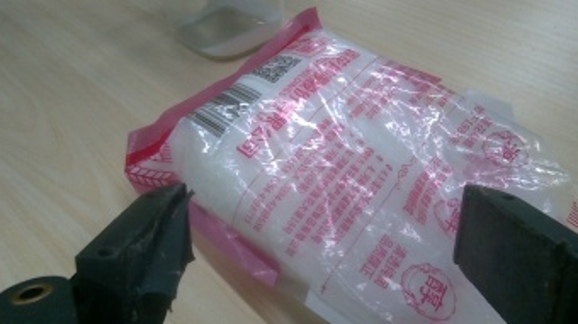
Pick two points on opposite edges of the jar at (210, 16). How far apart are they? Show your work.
Physical size ≈ 8.1 cm
Edges: (167, 16), (281, 16)
Size in the image = 281 − 167 = 114 px
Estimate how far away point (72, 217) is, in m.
0.177
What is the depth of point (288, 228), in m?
0.134
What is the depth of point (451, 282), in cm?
13.1
